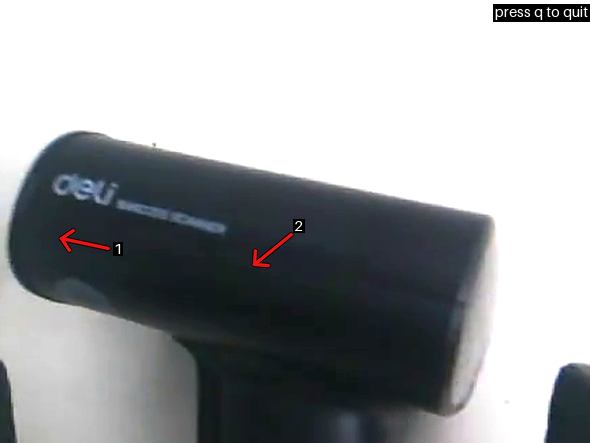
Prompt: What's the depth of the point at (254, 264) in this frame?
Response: 136 mm.

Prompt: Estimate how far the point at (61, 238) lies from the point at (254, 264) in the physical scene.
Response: 48 mm.

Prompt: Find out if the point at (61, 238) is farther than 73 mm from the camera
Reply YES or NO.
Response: YES.

